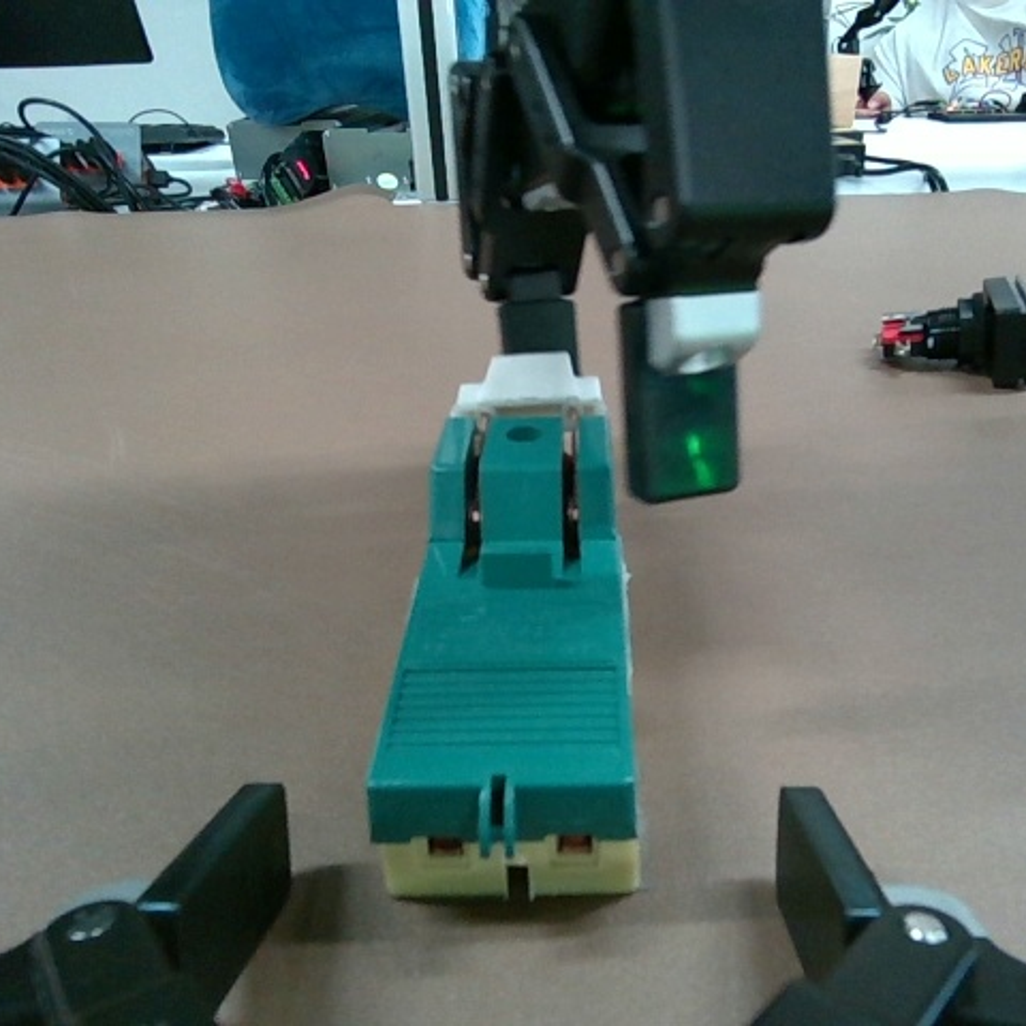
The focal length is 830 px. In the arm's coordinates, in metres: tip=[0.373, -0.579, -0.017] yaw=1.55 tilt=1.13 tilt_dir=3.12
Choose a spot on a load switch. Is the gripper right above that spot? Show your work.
Load switch: pixel (509, 680)
Going straight down, the gripper lands at: (536, 835)
Offset right in the picture ≈ -0.003 m
Offset up in the picture ≈ 0.004 m
Picture right, in the arm's axes = (cos(yaw), sin(yaw)) = (cos(1.55), sin(1.55)) = (0.021, 1.000)
Picture up, in the arm's axes = (-sin(yaw), cos(yaw)) = (-1.000, 0.021)
Move = offset right × picture right + offset up × picture up = -0.003 × (0.021, 1.000) + 0.004 × (-1.000, 0.021) = (-0.004, -0.003) m
Goal = tip + move = (0.373, -0.579) + (-0.004, -0.003) = (0.369, -0.582) m
Distance to move = √((-0.004)² + (-0.003)²) = 0.005 m
Lined up (within 0.02 m)? 0.005 < 0.02, so yes
